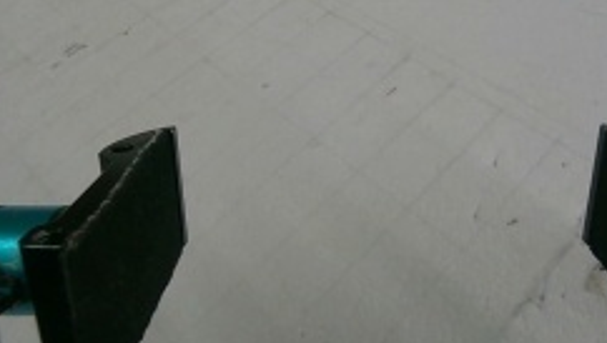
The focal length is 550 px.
The surface at column 385, row 289 is at a depth of 14.8 centimetres.
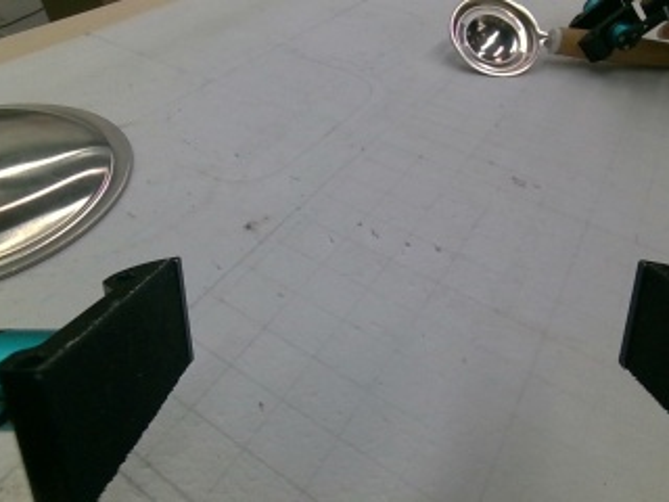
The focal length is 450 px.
The surface at column 249, row 434 is at a depth of 14.5 centimetres.
